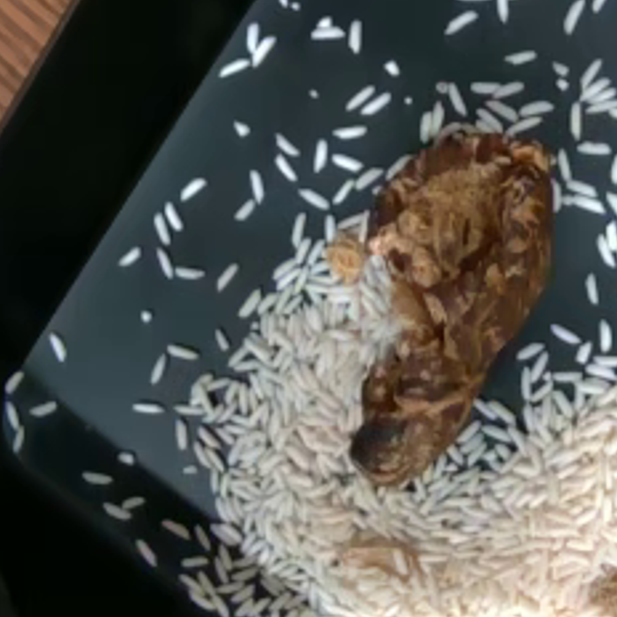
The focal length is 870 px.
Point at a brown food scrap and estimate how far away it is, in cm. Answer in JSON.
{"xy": [461, 238], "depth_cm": 15.5}
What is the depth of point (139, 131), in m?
0.173
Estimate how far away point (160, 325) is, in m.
0.188
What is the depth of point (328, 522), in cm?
18.9
